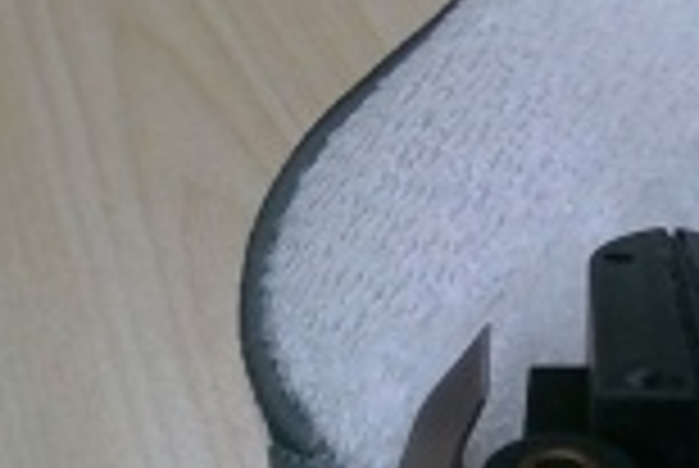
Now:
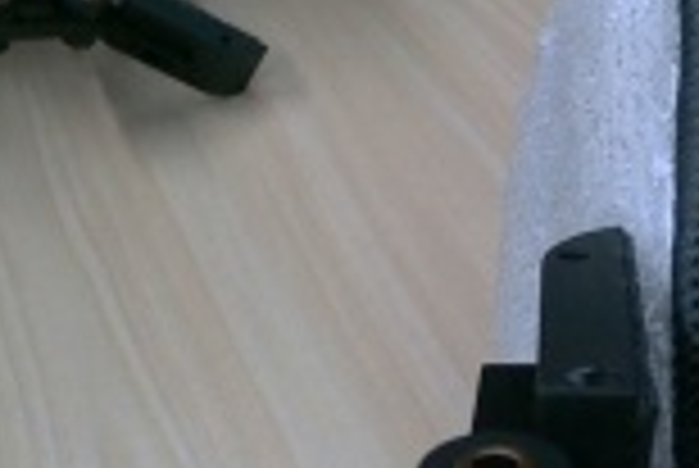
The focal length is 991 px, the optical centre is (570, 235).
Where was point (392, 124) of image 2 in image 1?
out of view
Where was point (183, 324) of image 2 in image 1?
out of view
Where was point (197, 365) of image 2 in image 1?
out of view
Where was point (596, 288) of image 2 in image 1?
on the gripper
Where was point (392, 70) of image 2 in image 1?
out of view
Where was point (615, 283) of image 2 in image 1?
on the gripper
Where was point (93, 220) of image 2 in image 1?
out of view
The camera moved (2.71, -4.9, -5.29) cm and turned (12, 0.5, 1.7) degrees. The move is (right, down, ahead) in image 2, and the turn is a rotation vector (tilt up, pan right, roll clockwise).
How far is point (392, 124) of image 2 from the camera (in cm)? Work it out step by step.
Same point in image 1: out of view, so can't triangulate
Estimated depth ≈ 28.1 cm
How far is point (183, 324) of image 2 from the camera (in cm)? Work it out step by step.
Same point in image 1: out of view, so can't triangulate
Estimated depth ≈ 25.0 cm
